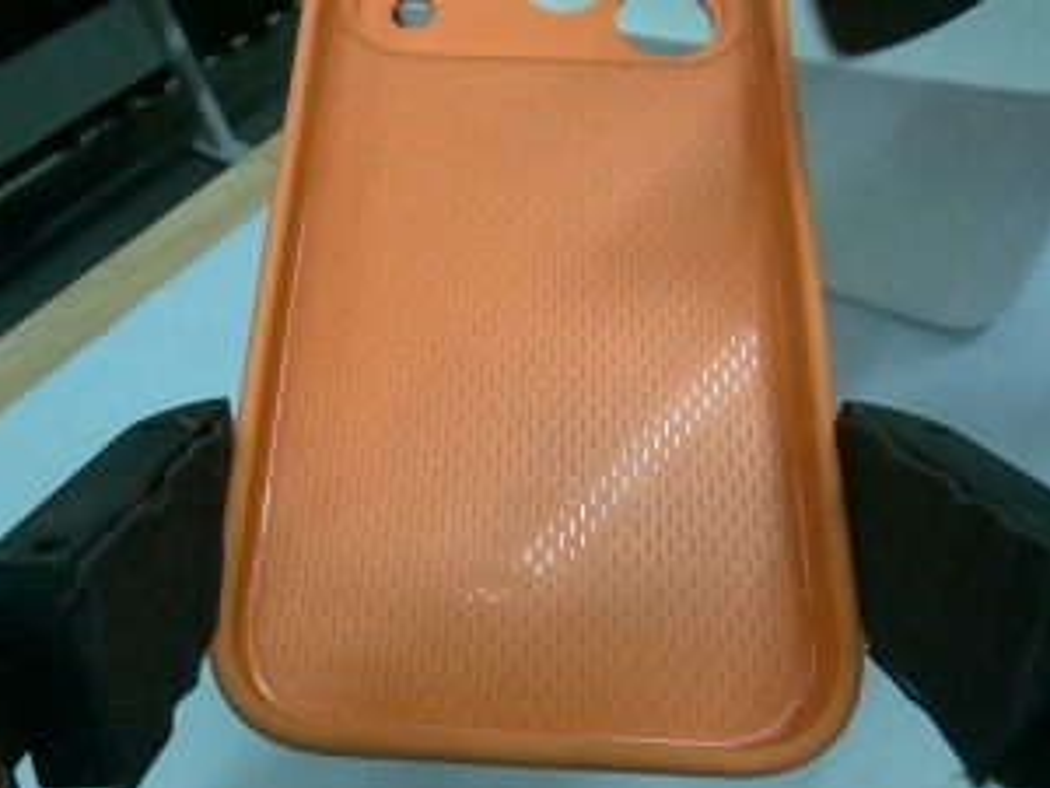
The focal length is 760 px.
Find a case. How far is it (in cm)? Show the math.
Position in the image: (530, 351)
Edge pixels: (243, 388), (831, 388)
Size in pixels = 831 - 243 = 588 px
True size ≈ 7.2 cm
Distance = focal length · true size / size in pixels = 760 · 7.2 / 588 = 9.3 cm
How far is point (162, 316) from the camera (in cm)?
38.4
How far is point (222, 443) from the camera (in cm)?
9.0
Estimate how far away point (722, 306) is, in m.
0.10
